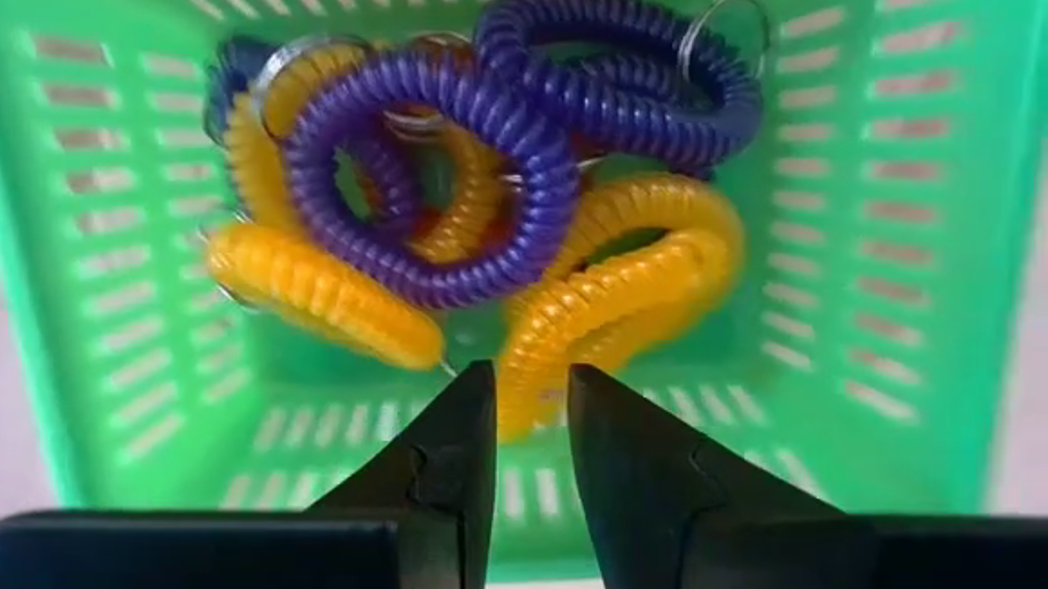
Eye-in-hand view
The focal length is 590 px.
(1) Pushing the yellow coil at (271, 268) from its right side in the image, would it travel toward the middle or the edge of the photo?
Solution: the edge
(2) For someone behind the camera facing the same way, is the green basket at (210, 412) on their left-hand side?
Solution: yes
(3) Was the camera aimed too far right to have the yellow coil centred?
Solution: yes
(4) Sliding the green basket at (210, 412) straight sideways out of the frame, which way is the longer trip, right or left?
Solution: right
